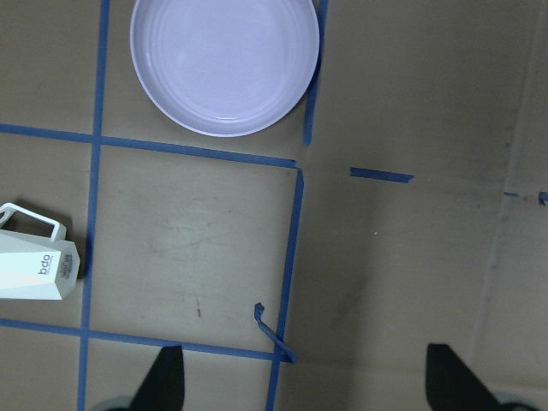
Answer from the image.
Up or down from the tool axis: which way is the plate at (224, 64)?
Up
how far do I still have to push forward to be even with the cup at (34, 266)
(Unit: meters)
0.254 meters
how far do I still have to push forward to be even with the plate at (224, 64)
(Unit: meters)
0.301 meters
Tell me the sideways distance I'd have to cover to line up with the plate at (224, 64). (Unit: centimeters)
Left: 7.0 centimeters
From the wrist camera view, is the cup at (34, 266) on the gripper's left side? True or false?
True
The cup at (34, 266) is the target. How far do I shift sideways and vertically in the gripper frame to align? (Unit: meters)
Left: 0.267 meters, down: 0.032 meters
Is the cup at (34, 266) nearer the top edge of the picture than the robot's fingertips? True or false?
True
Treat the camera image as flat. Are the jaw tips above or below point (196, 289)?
Below
